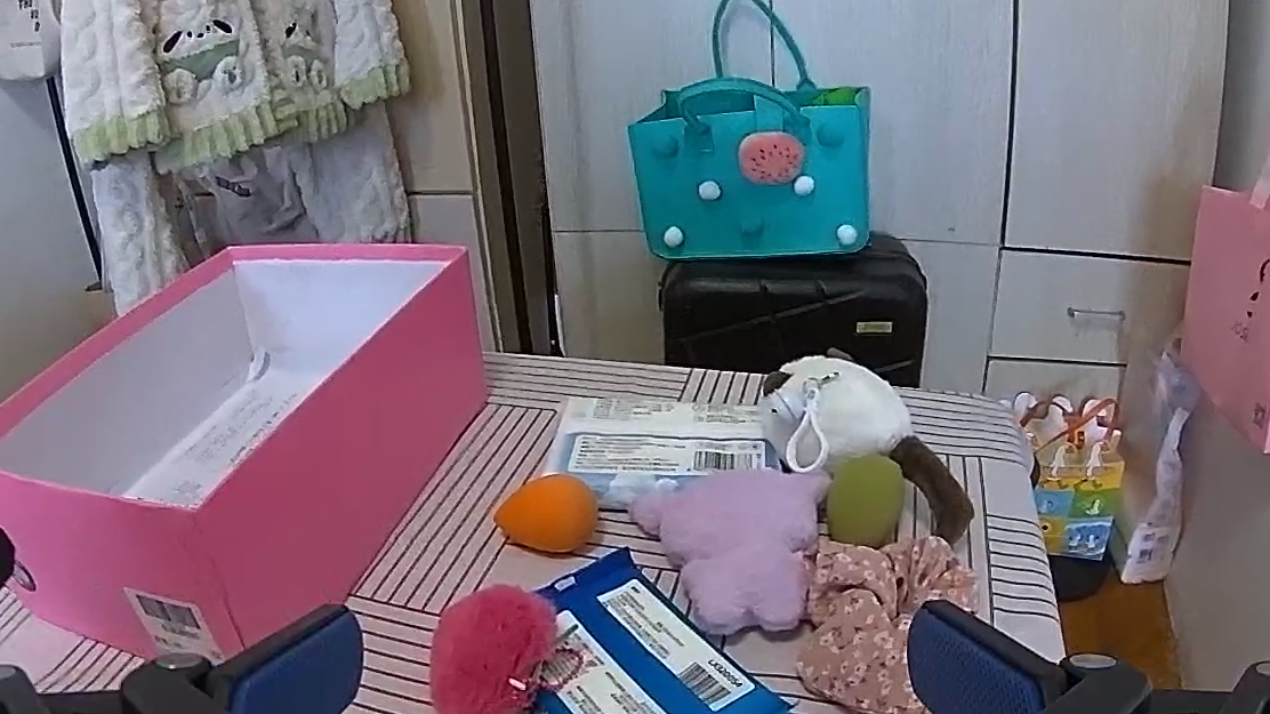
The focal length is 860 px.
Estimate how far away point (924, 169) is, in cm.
115.4
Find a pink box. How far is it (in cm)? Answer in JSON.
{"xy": [214, 537], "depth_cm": 31.0}
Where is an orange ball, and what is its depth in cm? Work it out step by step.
Position in the image: (549, 516)
Opposite edges: (520, 545), (583, 482)
Apparent size = √((583 − 520)² + (545 − 482)²) = 89 px
Physical size ≈ 4.6 cm
Distance from the camera = focal length × physical size / apparent size = 860 × 4.6 / 89 = 44.4 cm
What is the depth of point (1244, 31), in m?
0.898
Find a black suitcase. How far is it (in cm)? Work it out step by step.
Position in the image: (728, 315)
Opposite edges: (660, 288), (926, 312)
Apparent size = √((926 − 660)² + (312 − 288)²) = 267 px
Physical size ≈ 34.9 cm
Distance from the camera = focal length × physical size / apparent size = 860 × 34.9 / 267 = 112.4 cm
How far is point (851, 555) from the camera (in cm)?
36.3
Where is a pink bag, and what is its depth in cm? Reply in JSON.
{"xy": [1260, 285], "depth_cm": 78.7}
